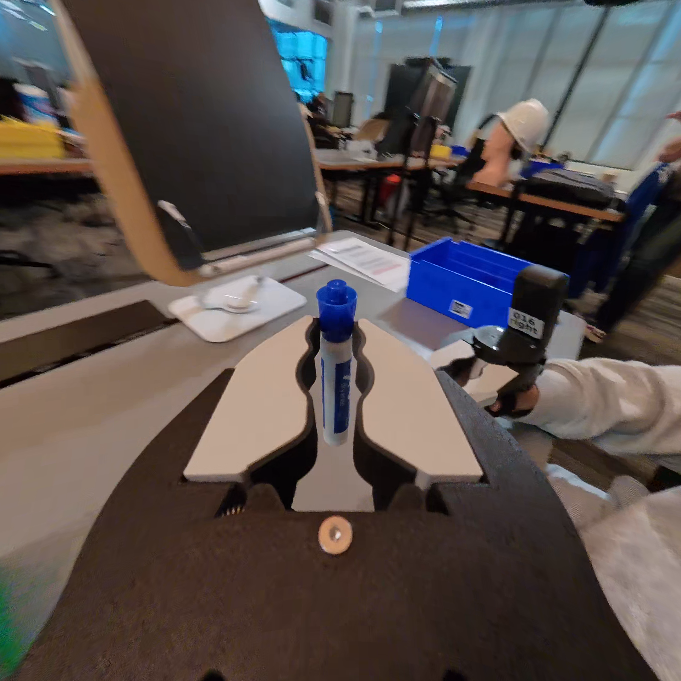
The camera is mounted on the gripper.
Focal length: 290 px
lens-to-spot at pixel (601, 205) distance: 138.3 cm
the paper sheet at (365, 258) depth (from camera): 83.9 cm
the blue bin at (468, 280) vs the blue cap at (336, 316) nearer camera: The blue cap
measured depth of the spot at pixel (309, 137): 50.7 cm
